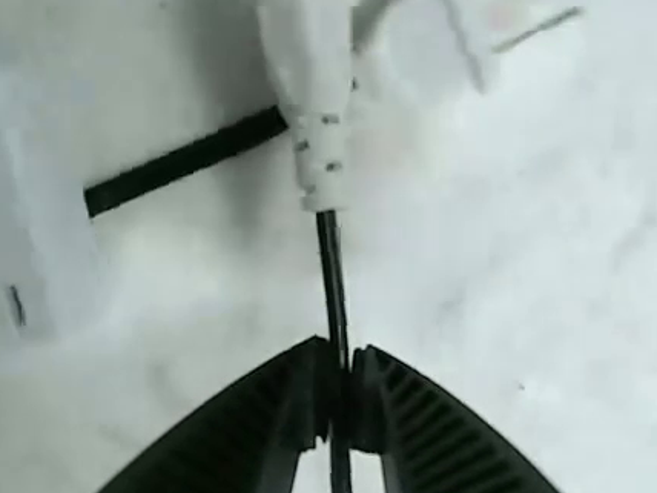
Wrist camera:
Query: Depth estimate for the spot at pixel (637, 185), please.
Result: 5.5 in
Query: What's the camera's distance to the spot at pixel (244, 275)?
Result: 5.8 in
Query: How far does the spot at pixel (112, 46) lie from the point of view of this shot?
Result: 5.3 in
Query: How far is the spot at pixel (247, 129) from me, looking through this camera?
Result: 5.4 in
